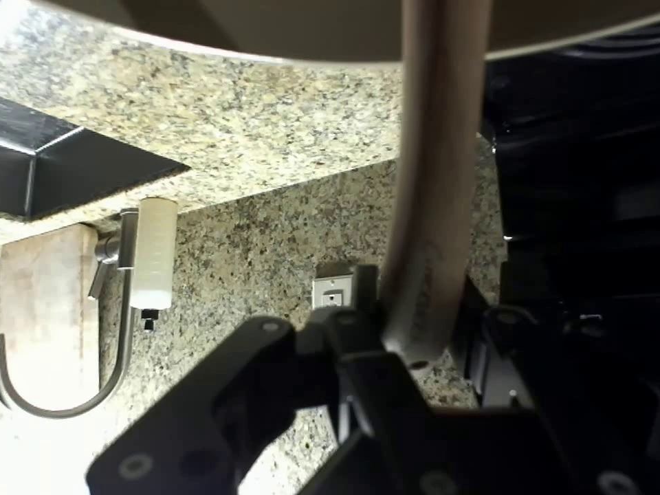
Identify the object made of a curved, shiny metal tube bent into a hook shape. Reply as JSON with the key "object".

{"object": "faucet"}

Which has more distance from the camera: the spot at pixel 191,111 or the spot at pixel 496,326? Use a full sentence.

Of the spot at pixel 496,326 and the spot at pixel 191,111, the one sitting further away is the spot at pixel 191,111.

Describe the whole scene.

The view shows a kitchen counter and backsplash covered in speckled beige and grey stone, seen upside down, with a dark sink, a metal fixture and a pale container on the left. Black gripper parts fill the bottom and hold a long brown handle that runs up to a large rounded object at the top. The right side is mostly dark, with a glossy black surface.

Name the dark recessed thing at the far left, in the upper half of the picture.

A sink

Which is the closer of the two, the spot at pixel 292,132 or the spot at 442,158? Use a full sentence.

Looking at the spot at pixel 292,132 and the spot at 442,158, what sits nearer the lens is the spot at 442,158.

